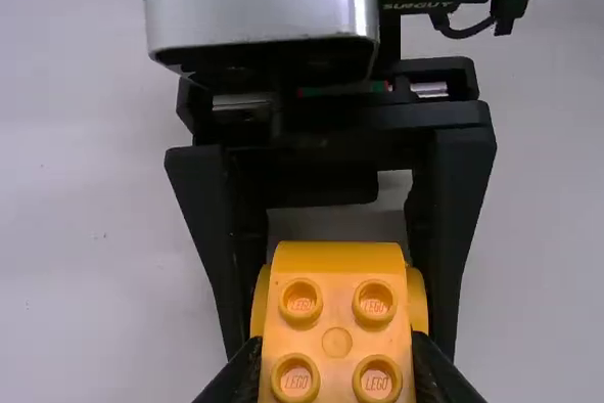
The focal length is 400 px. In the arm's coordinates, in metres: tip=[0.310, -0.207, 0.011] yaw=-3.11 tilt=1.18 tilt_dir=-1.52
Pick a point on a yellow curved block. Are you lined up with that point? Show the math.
Yellow curved block: at (337, 307)
Where the gripper would land if lowered vertically: (337, 356)
Gap right in the image ≈ 0.000 m
Gap up in the image ≈ 0.007 m
Image right, in the arm's axes = (cos(yaw), sin(yaw)) = (cos(-3.11), sin(-3.11)) = (-1.000, -0.032)
Image up, in the arm's axes = (-sin(yaw), cos(yaw)) = (0.032, -1.000)
Move = gap right · image right + gap up · image up = 0.000 · (-1.000, -0.032) + 0.007 · (0.032, -1.000) = (0.000, -0.007) m
Target = tip + move = (0.310, -0.207) + (0.000, -0.007) = (0.310, -0.214) m
Length of the move = √(0.000² + (-0.007)²) = 0.007 m
Lined up (within 0.02 m)? 0.007 < 0.02, so yes
